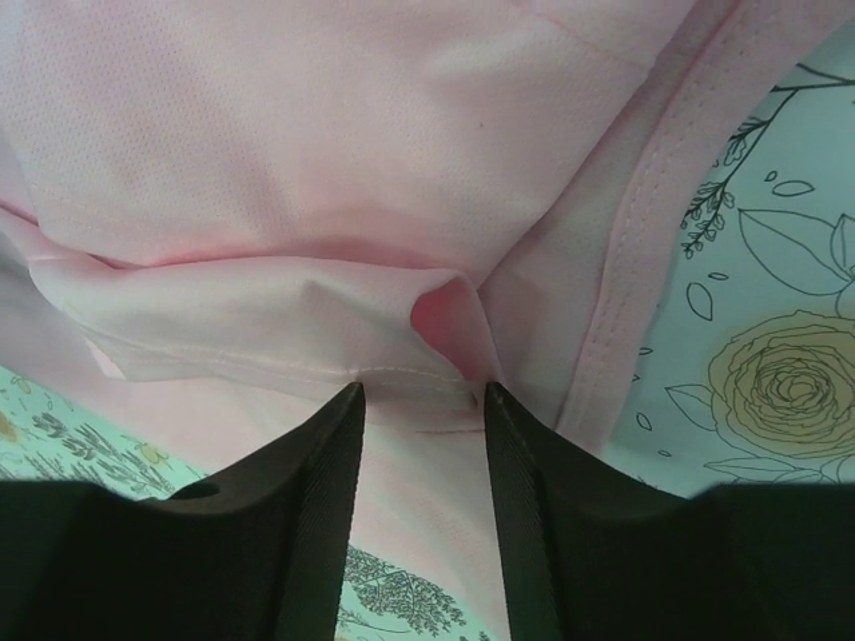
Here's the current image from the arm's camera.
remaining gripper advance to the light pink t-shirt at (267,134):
4.2 cm.
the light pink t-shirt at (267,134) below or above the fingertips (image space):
Above.
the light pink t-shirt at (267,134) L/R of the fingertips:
Left.
